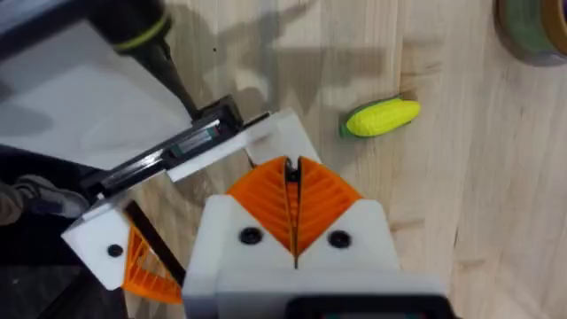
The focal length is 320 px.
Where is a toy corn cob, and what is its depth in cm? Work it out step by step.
Pixel: (384, 114)
Opposite edges: (340, 127), (419, 107)
Apparent span = √((419 − 340)² + (127 − 107)²) = 81 px
Physical span ≈ 8.9 cm
Depth = focal length × physical span / apparent span = 320 × 8.9 / 81 = 35.2 cm
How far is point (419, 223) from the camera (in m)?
0.419
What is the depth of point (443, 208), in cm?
41.3
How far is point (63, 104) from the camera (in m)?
0.120
